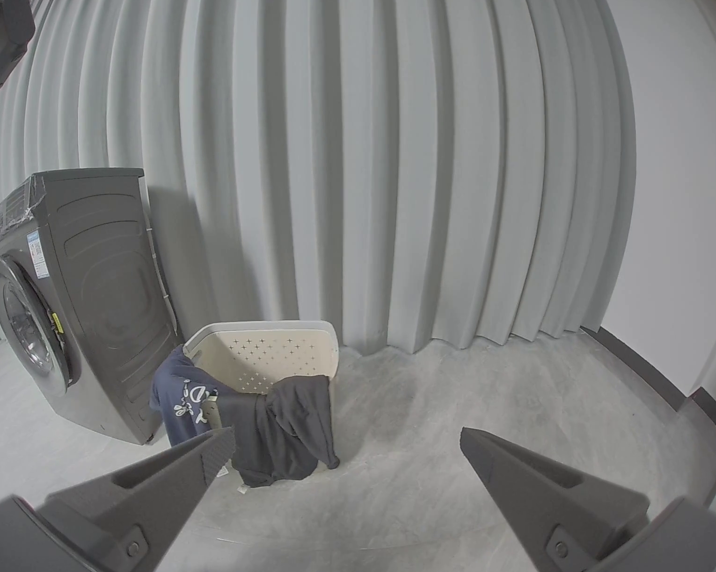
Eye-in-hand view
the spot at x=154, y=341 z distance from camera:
65.4 cm.
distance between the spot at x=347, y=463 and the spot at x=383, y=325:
58.7 cm.
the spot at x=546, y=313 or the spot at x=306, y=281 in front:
The spot at x=306, y=281.
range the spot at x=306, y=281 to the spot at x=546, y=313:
124.6 cm.
